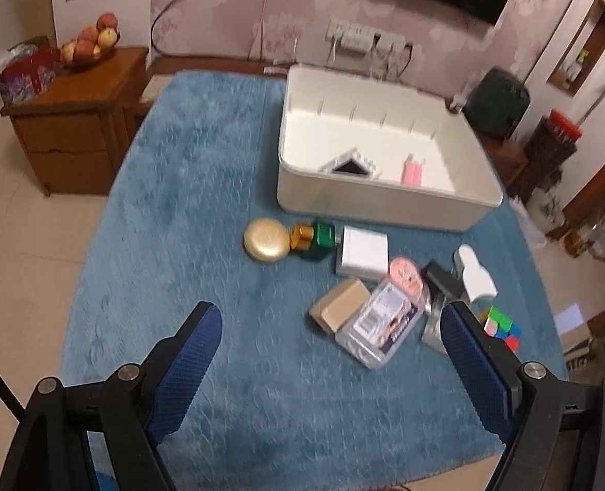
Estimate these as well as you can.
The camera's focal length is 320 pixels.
How far back from the green bottle at (322, 237) is the point at (159, 98) along the optical axis? Use mm. No need to be exact.
=> The point at (159, 98) sits deeper in the scene than the green bottle at (322, 237), by 123 mm.
which is nearer, the blue-covered table at (203, 195) or the tan block at (340, 299)
=> The blue-covered table at (203, 195) and the tan block at (340, 299) differ in depth, and the closer of them is the tan block.
Tell me the distance from the viewpoint to the white box at (363, 251). Use mm. No need to be exact.
=> Seen from the camera, the white box at (363, 251) lies at a depth of 351 mm.
Looking at this photo, what's the depth of the white bin at (382, 206)? Use mm. No need to be exact.
=> The picture puts the white bin at (382, 206) at a depth of 375 mm.
Which one is less deep in the scene, the fruit bowl at (88, 42) or the point at (156, 155)?
=> Of the fruit bowl at (88, 42) and the point at (156, 155), the one in front from the camera's view is the point at (156, 155).
Guess how far the gold disc at (266, 239) is from the lens. Use mm. No need to be exact.
=> From where the picture was taken, the gold disc at (266, 239) is about 347 mm away.
Measure the white box at (363, 251) to the gold disc at (266, 239), straight line. Use mm. No need to be exact.
=> The distance from the white box at (363, 251) to the gold disc at (266, 239) is 108 mm.
Please report how much more distance separates the camera from the wooden side cabinet at (78, 123) than from the point at (70, 335). Use mm. No need to be exact.
=> Compared with the point at (70, 335), the wooden side cabinet at (78, 123) is farther from the lens by 495 mm.
